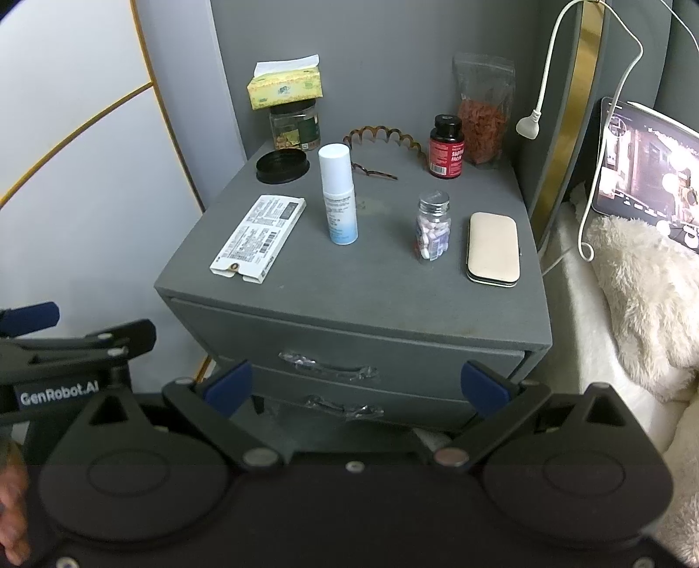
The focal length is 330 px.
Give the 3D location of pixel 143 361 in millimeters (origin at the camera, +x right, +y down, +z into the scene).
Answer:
(-406, 131, 519)

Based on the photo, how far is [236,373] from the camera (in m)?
0.103

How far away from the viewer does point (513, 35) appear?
35.5 centimetres

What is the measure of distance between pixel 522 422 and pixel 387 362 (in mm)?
323

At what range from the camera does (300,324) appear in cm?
35.7

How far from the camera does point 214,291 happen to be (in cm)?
36.7

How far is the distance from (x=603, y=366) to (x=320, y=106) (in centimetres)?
62.8

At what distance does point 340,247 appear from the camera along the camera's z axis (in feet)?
1.304

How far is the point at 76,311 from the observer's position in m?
0.355

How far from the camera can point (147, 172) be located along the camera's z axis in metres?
0.443

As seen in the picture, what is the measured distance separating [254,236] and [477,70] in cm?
42.7

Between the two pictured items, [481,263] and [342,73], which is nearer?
[481,263]

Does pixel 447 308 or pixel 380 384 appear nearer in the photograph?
pixel 447 308

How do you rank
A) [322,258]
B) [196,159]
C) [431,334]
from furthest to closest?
[196,159] > [322,258] > [431,334]

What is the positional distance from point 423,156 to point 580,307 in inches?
13.93

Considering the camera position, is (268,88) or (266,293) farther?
(268,88)

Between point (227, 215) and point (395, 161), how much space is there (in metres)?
0.286

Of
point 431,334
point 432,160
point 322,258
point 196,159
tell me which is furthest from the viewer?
point 196,159

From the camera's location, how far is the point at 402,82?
19.19 inches

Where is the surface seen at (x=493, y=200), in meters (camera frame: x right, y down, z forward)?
(0.205, -0.137, 0.435)

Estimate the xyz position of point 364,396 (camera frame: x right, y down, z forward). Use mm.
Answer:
(14, 165, 504)

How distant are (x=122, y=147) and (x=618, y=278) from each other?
0.715 meters

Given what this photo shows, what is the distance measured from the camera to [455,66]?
0.435m
